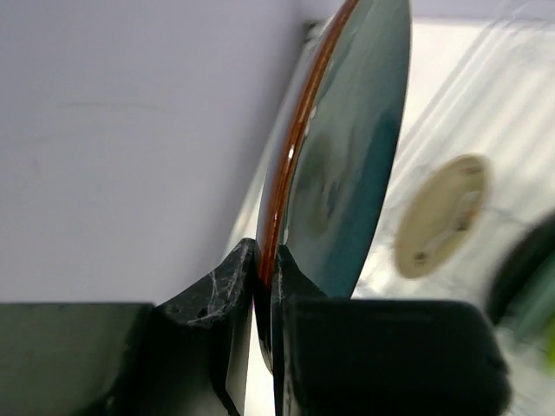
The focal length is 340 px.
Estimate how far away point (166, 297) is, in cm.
54.0
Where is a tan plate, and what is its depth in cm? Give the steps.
Position in the image: (438, 221)
Endpoints: (403, 275), (479, 156)
Apparent size = sqrt((479 - 403)^2 + (275 - 156)^2) = 141 px
Physical size ≈ 15.0 cm
Distance = focal length * physical size / apparent size = 340 * 15.0 / 141 = 36.2 cm
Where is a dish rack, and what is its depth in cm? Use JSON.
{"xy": [492, 110], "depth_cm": 44.9}
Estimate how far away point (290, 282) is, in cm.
9.4
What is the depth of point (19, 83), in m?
0.292
